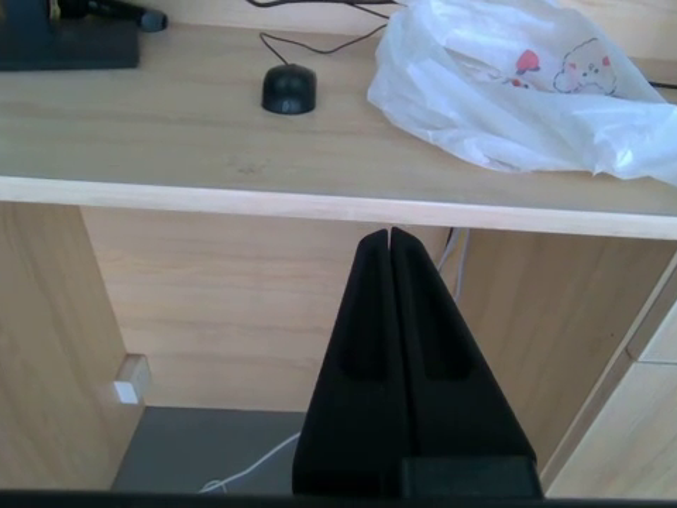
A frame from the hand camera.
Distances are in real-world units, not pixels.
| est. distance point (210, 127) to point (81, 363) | 752 mm |
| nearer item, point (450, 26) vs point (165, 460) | Point (450, 26) |
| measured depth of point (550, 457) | 502 mm |
